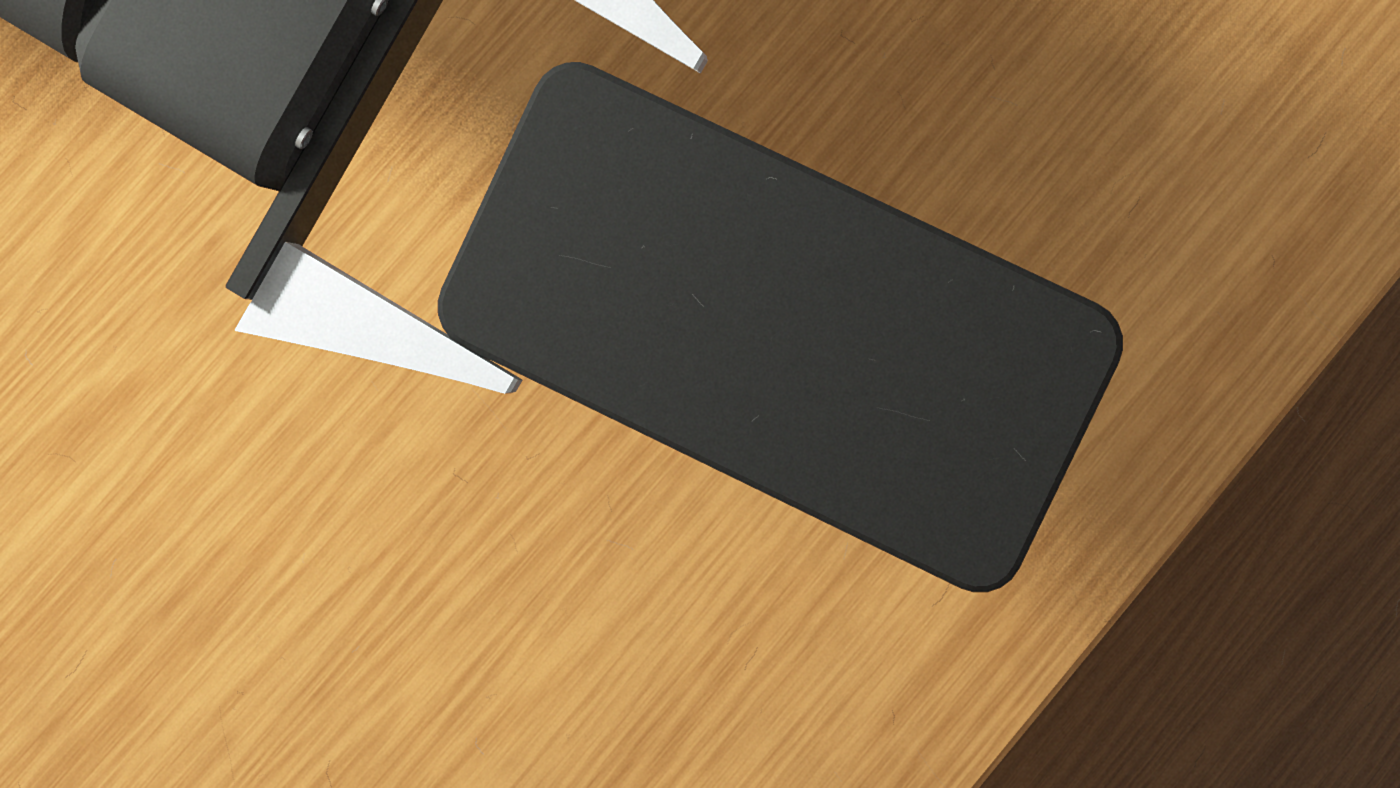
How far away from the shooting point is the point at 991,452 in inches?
25.03

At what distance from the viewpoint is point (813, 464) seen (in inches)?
25.23

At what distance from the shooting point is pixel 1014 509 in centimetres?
63.5

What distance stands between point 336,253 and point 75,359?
94 millimetres

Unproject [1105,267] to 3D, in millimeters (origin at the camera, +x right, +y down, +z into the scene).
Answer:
(137, -43, 980)

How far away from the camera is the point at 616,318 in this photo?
647 mm

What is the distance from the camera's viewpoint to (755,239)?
2.108 feet

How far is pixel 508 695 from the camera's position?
37.38 inches

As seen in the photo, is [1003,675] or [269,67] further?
[1003,675]

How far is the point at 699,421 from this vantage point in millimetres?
644

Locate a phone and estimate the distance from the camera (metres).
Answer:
(780, 326), 0.642 metres

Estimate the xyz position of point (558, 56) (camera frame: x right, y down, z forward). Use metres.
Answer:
(-0.049, -0.116, 0.999)

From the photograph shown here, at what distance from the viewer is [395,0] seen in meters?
0.647

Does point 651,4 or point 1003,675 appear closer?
point 651,4

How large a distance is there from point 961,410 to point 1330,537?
119.5 cm

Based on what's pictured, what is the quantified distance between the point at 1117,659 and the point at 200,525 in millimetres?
914

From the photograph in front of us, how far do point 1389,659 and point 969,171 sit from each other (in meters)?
0.875
